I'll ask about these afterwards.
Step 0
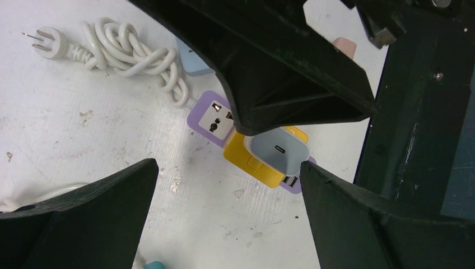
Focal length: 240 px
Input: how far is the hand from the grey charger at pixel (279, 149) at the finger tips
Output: 4 cm
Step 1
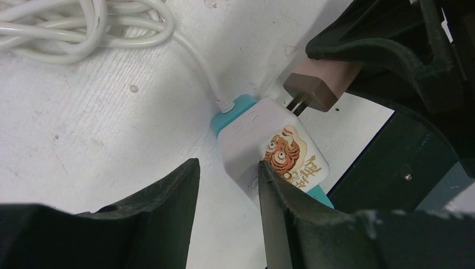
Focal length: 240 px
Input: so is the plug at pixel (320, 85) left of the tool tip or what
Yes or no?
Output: no
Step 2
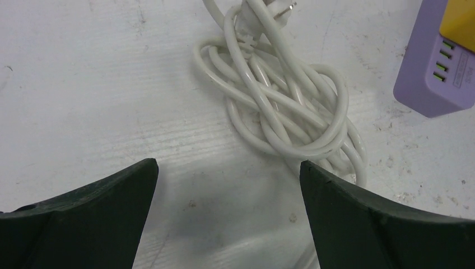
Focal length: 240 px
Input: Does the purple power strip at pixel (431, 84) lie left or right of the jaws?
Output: right
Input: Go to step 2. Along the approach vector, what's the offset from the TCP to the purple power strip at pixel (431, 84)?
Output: 7 cm
